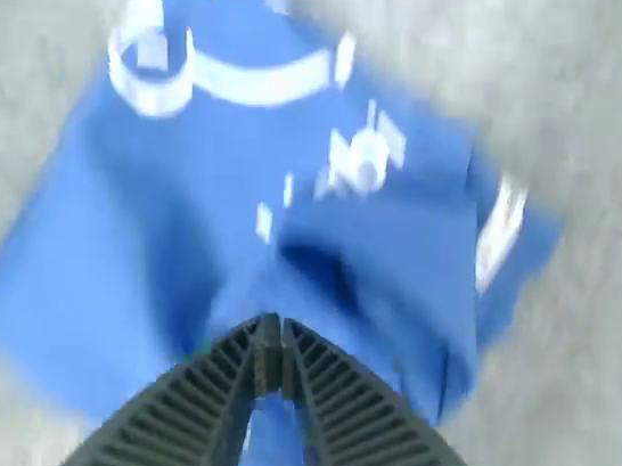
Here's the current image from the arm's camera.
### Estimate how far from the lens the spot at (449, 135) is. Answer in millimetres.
194 millimetres

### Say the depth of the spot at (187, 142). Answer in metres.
0.188 metres

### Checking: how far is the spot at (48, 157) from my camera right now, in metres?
0.187 metres

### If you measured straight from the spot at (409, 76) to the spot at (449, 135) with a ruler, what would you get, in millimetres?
26 millimetres

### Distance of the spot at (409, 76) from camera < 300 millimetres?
yes

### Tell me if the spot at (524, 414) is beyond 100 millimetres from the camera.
yes

